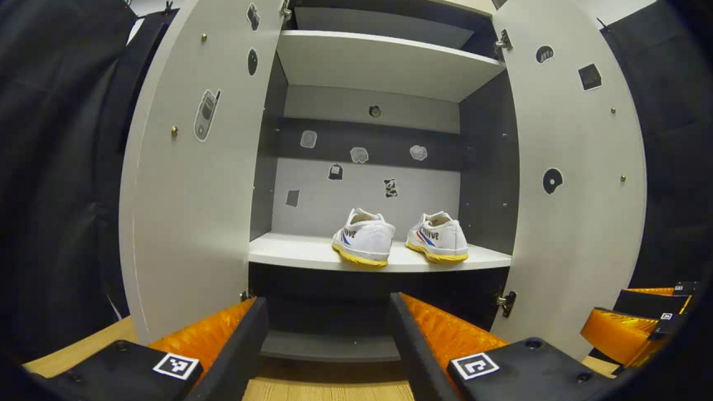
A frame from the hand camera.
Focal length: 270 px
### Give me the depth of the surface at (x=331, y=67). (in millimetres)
Estimated at 544 millimeters.

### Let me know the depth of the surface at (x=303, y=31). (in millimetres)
I'd estimate 411 millimeters.

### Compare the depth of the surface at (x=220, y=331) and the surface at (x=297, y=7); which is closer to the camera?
Looks like the surface at (x=220, y=331).

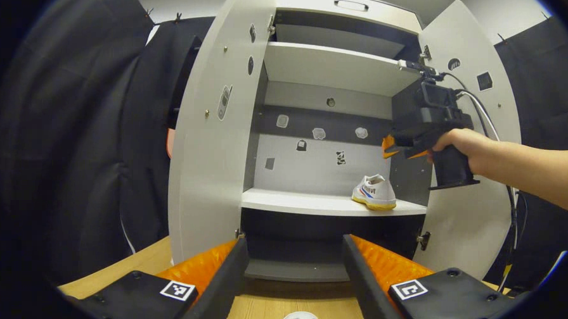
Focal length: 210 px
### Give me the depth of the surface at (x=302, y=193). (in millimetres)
Estimated at 701 millimeters.

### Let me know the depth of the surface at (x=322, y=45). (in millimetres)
I'd estimate 650 millimeters.

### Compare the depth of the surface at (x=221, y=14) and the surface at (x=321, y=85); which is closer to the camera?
Looks like the surface at (x=221, y=14).

